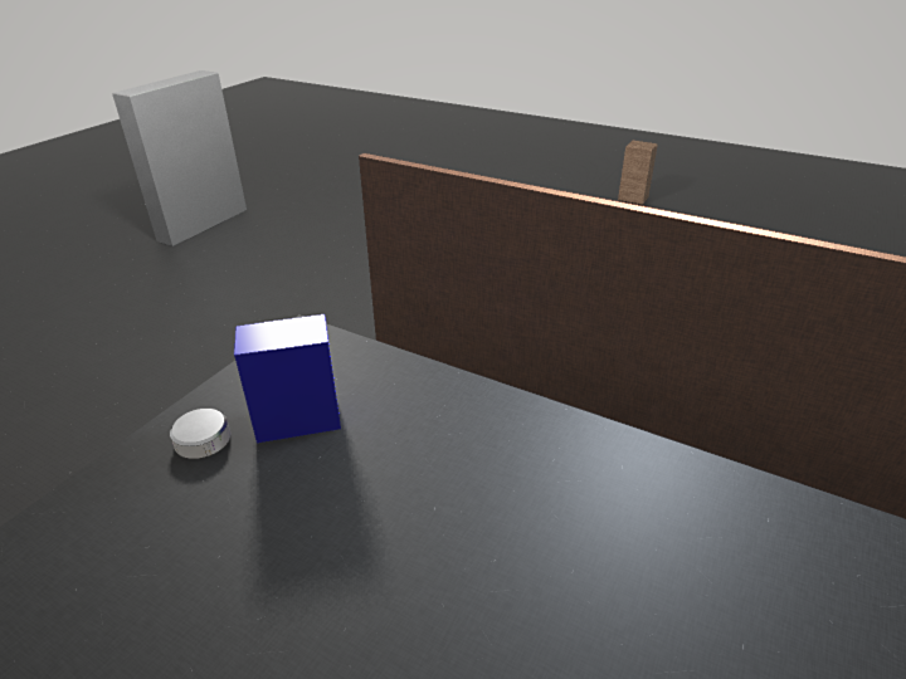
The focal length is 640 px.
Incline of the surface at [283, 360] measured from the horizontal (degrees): 90
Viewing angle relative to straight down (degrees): 55
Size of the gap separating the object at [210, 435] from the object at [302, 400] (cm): 3.9
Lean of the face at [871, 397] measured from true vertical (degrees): 0
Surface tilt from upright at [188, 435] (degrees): 89
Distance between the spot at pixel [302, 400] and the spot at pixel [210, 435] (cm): 14.7
